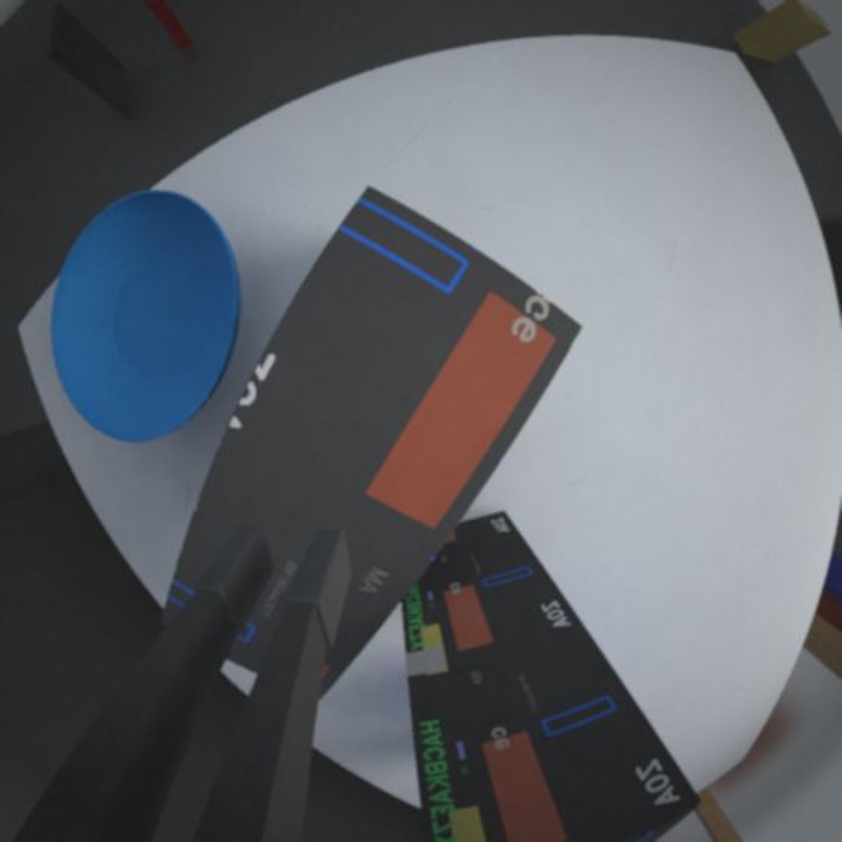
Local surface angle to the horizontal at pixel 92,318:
35 deg
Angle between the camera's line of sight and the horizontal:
77 deg
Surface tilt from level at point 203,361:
28 deg
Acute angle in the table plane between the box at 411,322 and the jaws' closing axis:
57 deg
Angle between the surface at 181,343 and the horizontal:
0 deg
